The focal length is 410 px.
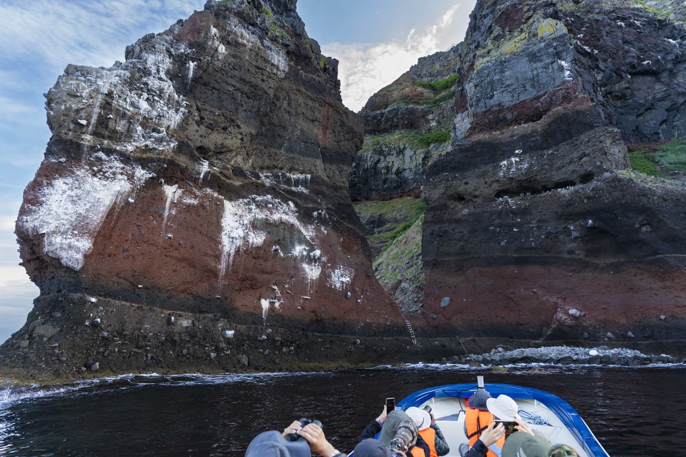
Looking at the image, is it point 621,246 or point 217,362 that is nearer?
point 217,362

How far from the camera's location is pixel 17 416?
20.6 ft

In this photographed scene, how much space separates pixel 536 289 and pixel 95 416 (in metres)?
16.8

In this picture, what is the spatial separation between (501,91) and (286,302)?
16.8 metres

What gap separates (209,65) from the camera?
13.7 meters

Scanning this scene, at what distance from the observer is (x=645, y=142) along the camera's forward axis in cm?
2344

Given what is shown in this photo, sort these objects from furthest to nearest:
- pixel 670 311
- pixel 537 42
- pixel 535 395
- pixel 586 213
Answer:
pixel 537 42 → pixel 586 213 → pixel 670 311 → pixel 535 395

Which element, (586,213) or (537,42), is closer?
(586,213)

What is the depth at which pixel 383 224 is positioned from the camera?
1523 inches

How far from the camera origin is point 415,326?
1755 centimetres

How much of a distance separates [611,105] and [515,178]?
32.7 feet

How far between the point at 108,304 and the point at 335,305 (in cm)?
744

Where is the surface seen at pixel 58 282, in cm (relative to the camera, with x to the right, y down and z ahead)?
(-682, 129, 980)

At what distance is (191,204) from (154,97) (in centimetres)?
334

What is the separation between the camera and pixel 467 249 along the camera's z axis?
20.0 metres

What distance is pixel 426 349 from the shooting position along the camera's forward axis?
16641 millimetres

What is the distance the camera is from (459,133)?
30.6 metres

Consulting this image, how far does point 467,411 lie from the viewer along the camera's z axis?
12.4 feet

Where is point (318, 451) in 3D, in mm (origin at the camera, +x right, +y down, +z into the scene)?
(-110, 1025, 1874)

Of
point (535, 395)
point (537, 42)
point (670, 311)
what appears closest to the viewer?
point (535, 395)

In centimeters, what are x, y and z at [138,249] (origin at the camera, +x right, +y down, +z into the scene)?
(-554, 56, 1109)

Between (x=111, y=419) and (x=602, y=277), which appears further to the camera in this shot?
(x=602, y=277)

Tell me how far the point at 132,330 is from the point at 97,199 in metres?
3.55
